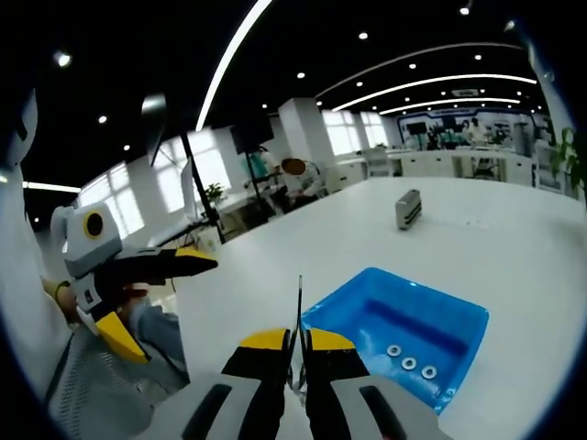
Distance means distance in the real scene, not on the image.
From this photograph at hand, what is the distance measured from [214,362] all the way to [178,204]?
13.799 feet

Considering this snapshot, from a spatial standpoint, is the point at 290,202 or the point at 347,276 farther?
the point at 290,202

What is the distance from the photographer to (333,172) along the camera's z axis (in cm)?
376.7

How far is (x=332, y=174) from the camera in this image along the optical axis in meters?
3.803

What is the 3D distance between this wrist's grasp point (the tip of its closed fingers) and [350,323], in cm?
12.2

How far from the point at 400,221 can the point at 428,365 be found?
0.335 m

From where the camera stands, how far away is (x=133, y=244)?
310.5 cm

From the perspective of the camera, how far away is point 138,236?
10.312 ft

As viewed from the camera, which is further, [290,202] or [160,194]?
[160,194]

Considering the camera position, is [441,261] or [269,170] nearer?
[441,261]

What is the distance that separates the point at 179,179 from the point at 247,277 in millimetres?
4111

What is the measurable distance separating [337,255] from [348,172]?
3245 millimetres

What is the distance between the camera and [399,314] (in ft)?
0.653

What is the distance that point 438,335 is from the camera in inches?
5.78

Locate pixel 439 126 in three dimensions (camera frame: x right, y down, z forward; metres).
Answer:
(4.205, -3.170, 3.827)

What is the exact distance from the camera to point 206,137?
366.7 centimetres

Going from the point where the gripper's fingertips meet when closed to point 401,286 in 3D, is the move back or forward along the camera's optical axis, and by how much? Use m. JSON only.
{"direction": "forward", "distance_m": 0.066}

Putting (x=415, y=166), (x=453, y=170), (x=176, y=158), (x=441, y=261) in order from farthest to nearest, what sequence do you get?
(x=176, y=158) → (x=415, y=166) → (x=453, y=170) → (x=441, y=261)

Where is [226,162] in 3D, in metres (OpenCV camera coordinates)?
(-1.614, -1.669, 4.040)

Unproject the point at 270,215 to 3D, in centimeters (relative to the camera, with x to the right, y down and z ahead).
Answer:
(-32.3, -23.8, 238.2)

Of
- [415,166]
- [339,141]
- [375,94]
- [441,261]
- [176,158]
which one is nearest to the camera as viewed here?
[441,261]

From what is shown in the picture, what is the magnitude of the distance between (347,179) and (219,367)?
3637mm

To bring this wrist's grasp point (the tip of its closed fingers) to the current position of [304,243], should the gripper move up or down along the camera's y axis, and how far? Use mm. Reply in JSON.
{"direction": "up", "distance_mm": 40}

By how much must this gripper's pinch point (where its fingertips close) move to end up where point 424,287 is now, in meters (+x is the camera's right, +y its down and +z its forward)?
(0.131, -0.006, 0.041)

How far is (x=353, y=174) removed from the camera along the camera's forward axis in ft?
10.440

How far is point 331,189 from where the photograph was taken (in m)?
3.907

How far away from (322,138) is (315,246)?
4.105 m
